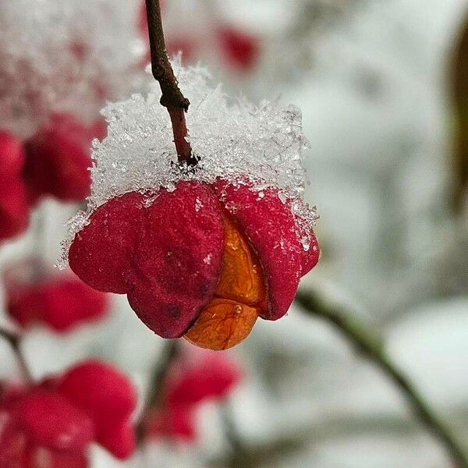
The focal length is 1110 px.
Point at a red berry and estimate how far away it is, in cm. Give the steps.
Pixel: (51, 298)
Opposite edges: (5, 286), (107, 311)
Size in pixels = sqrt((107 - 5)^2 + (311 - 286)^2) = 105 px
True size ≈ 1.0 cm
Depth = focal length * true size / size in pixels = 1110 * 1.0 / 105 = 10.6 cm
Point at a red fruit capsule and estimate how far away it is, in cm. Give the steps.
Pixel: (197, 258)
Opposite edges: (71, 249), (312, 265)
Size in pixels = sqrt((312 - 71)^2 + (265 - 249)^2) = 242 px
True size ≈ 1.4 cm
Depth = focal length * true size / size in pixels = 1110 * 1.4 / 242 = 6.4 cm
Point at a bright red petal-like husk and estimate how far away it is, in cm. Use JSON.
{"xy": [177, 258], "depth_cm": 6.2}
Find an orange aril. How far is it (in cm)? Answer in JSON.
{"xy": [231, 296], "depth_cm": 6.4}
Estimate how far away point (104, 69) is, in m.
0.096
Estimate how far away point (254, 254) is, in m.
0.064
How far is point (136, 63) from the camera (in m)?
0.099
